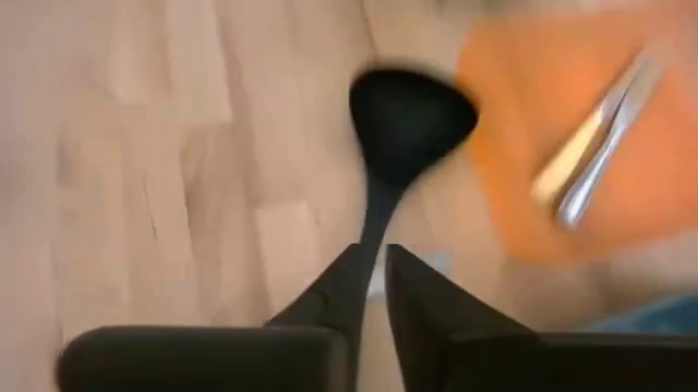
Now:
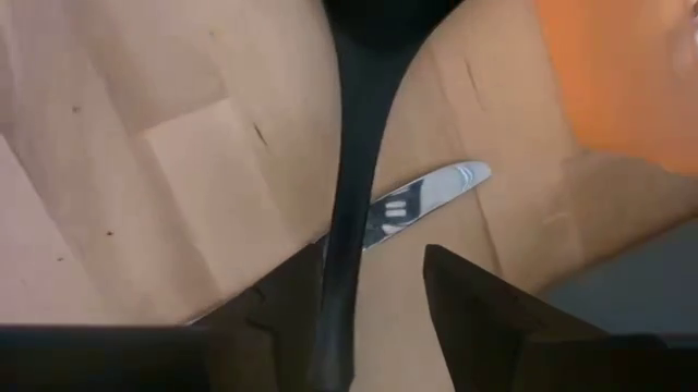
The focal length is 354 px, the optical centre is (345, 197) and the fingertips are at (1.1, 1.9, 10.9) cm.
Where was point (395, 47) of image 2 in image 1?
[398, 180]
